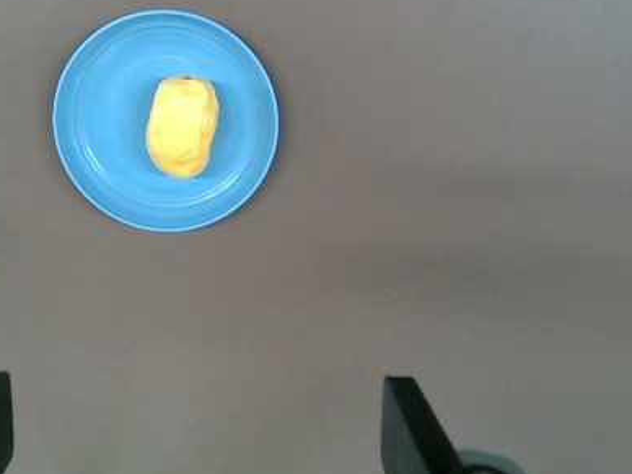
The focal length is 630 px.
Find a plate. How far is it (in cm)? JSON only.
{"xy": [108, 80], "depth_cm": 56.5}
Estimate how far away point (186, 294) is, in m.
0.621
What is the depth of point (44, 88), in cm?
57.2
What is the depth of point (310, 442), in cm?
66.3
